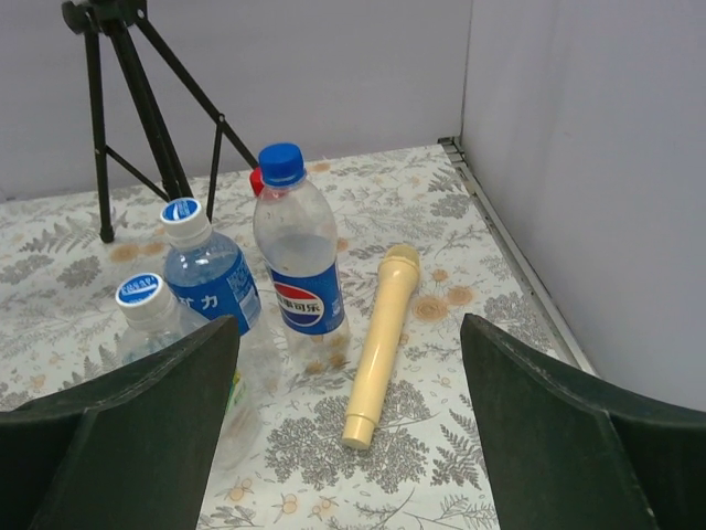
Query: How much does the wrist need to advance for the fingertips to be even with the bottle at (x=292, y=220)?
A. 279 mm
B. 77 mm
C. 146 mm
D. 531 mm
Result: C
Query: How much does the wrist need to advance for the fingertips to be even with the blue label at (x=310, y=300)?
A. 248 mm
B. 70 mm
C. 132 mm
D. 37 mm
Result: C
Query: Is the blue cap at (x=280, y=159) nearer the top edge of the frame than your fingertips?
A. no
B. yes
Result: B
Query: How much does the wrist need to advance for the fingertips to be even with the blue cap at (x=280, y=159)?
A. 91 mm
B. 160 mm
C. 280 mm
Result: B
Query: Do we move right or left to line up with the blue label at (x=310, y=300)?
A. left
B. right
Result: A
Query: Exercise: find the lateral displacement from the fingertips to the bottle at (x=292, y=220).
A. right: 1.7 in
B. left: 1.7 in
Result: B
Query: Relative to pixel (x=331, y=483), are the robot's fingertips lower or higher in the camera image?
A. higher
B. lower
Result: A
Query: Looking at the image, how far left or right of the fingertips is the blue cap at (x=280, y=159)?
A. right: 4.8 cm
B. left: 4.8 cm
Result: B
